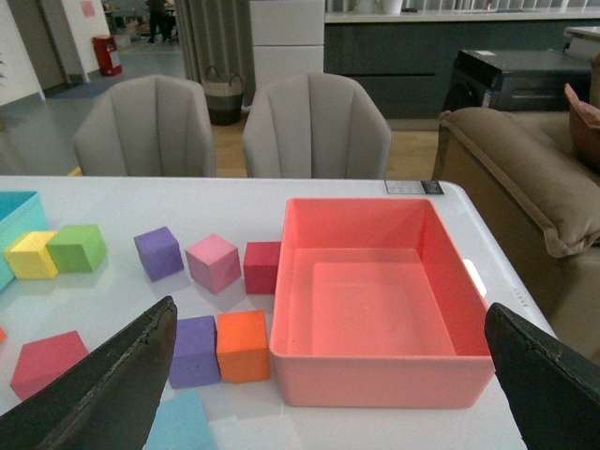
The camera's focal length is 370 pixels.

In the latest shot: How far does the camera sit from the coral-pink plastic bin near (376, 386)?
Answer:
401 mm from the camera.
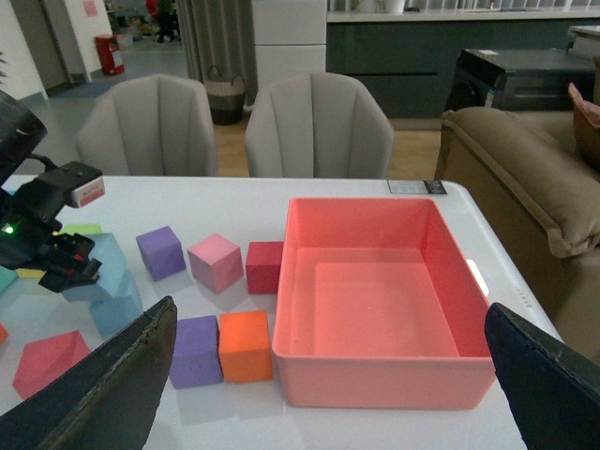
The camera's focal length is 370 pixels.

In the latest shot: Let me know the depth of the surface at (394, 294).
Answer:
Roughly 586 mm.
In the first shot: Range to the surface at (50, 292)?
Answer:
I'd say 601 mm.
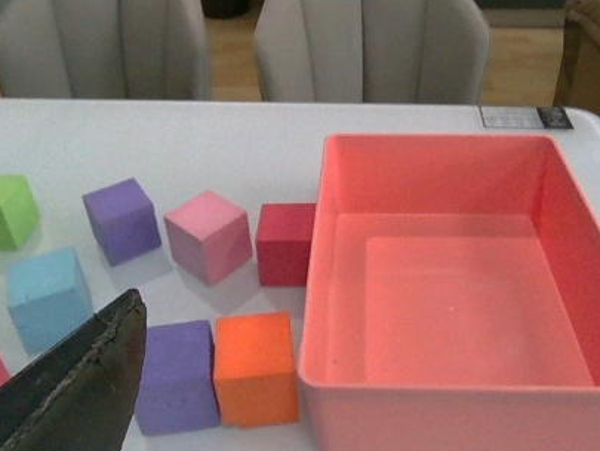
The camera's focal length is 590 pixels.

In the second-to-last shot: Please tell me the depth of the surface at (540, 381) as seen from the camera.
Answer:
Looks like 79 mm.
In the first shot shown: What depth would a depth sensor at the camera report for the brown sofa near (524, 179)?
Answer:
Depth: 1095 mm.
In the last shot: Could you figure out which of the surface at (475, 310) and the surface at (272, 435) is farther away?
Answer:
It's the surface at (475, 310).
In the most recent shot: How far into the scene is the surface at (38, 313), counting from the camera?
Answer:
Roughly 528 mm from the viewpoint.
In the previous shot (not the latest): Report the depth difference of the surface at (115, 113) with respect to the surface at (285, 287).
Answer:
Something like 690 mm.
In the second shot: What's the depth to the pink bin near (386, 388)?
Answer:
I'd say 400 mm.
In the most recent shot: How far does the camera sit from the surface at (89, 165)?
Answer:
Depth: 813 mm.
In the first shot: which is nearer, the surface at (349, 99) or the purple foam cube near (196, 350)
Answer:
The purple foam cube near (196, 350) is closer to the camera.
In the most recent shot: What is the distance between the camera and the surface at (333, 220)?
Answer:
It's 629 mm away.
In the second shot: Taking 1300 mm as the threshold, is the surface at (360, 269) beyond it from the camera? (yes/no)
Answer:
No
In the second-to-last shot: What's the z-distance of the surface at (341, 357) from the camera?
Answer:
The depth is 373 mm.
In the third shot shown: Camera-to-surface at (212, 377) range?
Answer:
Somewhere near 448 mm.
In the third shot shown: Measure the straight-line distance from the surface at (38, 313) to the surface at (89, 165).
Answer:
Around 331 mm, point to point.
